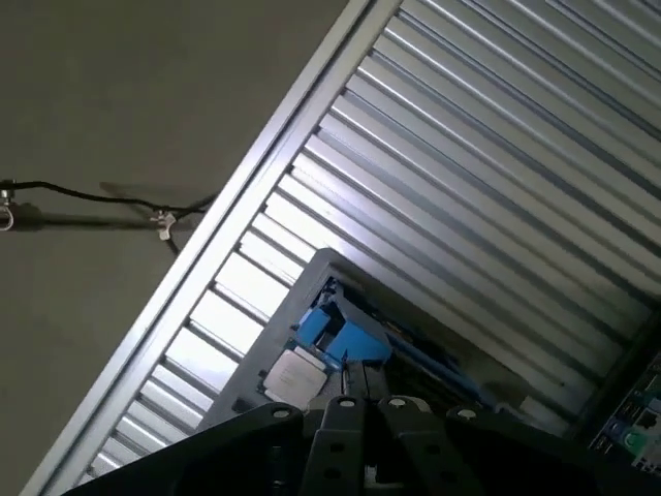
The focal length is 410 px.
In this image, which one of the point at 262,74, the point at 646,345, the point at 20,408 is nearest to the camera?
the point at 646,345

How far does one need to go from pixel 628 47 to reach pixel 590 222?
0.497 feet

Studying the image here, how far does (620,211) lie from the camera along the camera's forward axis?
0.340 meters

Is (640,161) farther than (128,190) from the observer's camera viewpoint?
No

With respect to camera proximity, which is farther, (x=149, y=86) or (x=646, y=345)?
(x=149, y=86)

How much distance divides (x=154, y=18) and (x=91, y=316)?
2.792 ft

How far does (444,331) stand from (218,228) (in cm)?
21.1

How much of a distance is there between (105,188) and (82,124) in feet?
0.621

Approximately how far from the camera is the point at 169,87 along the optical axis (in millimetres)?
1113

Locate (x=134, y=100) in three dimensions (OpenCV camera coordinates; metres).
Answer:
(-0.537, -0.421, 1.115)

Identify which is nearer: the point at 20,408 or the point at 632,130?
the point at 632,130

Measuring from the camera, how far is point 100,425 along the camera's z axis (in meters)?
0.353

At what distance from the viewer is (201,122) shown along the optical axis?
3.643 ft

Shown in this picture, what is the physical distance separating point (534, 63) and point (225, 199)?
286 mm

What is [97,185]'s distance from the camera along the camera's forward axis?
3.682 feet

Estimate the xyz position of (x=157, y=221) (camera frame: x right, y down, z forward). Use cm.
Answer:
(-47.4, -8.8, 112.0)

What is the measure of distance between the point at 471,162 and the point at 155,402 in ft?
1.118

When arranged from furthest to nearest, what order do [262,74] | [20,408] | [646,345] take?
[20,408] > [262,74] > [646,345]

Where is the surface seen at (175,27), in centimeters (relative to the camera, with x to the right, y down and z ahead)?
(-42.5, -62.1, 111.1)

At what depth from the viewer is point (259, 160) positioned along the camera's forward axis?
0.347m

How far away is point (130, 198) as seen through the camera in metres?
1.118

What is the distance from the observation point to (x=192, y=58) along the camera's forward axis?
3.645ft

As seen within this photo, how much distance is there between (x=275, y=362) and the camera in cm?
33.1
